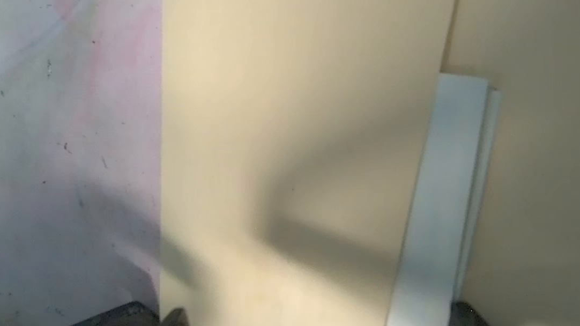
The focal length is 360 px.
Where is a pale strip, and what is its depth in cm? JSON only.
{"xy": [430, 226], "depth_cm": 9.9}
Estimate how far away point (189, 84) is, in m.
0.14
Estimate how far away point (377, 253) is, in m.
0.11
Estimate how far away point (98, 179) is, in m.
0.16
